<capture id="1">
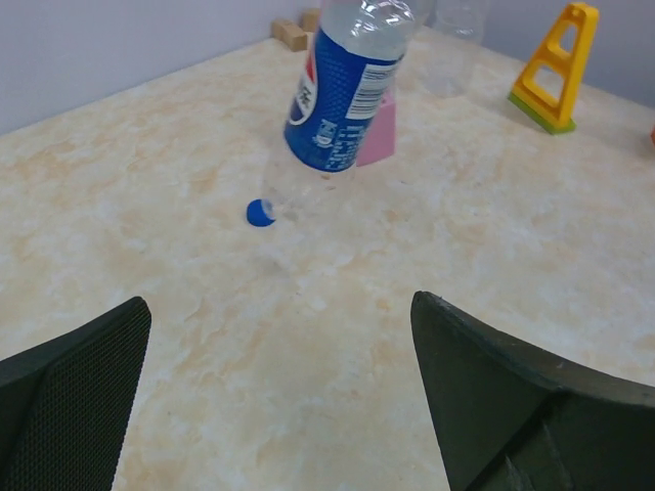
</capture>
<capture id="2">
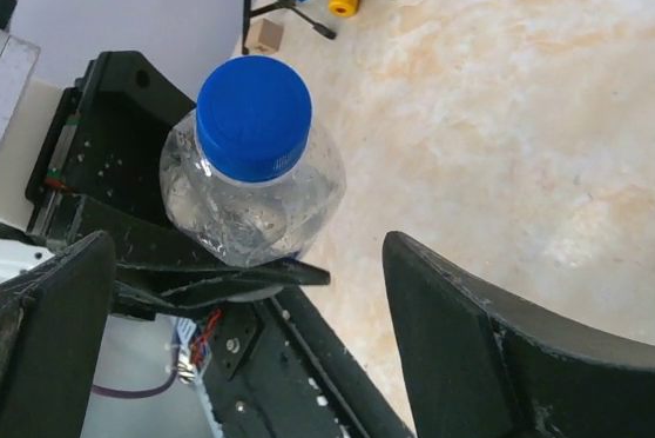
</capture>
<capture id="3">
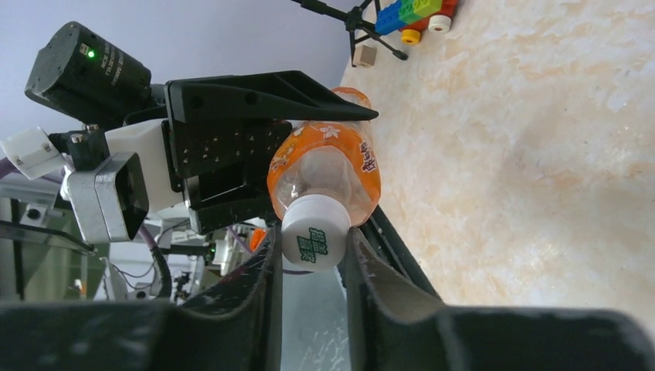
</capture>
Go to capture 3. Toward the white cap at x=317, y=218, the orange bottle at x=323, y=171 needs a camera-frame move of 0.002 m left, 0.020 m down and 0.031 m back.
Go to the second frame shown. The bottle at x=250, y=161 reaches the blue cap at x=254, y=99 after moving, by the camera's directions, 0.001 m right, 0.015 m up and 0.002 m forward.
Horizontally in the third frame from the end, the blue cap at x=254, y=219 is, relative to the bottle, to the left.
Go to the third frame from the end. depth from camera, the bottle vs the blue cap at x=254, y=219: closer
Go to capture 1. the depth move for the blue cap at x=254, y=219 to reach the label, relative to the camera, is closer
